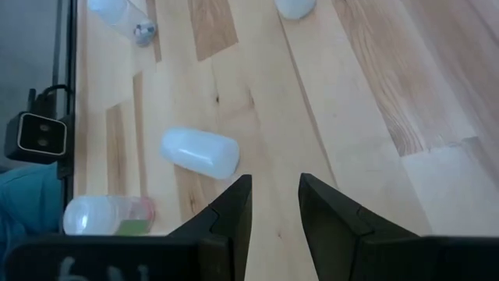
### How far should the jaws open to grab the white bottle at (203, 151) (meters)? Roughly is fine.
0.03 meters

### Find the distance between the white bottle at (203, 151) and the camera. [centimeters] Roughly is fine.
19 centimeters

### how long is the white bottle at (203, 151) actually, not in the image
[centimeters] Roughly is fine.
6 centimeters

